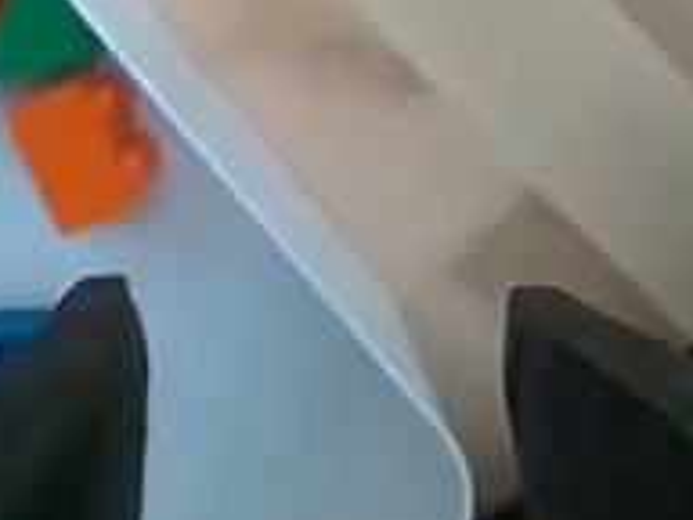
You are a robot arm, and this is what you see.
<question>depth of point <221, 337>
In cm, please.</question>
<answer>31 centimeters or so.</answer>
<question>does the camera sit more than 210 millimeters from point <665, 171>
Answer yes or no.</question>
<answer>Yes</answer>
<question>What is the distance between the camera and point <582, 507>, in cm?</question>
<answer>Around 9 centimeters.</answer>
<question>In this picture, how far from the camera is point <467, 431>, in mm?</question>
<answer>318 millimeters.</answer>
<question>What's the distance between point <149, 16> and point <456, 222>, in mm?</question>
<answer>Estimated: 93 millimeters.</answer>
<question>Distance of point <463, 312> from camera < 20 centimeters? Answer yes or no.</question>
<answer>No</answer>
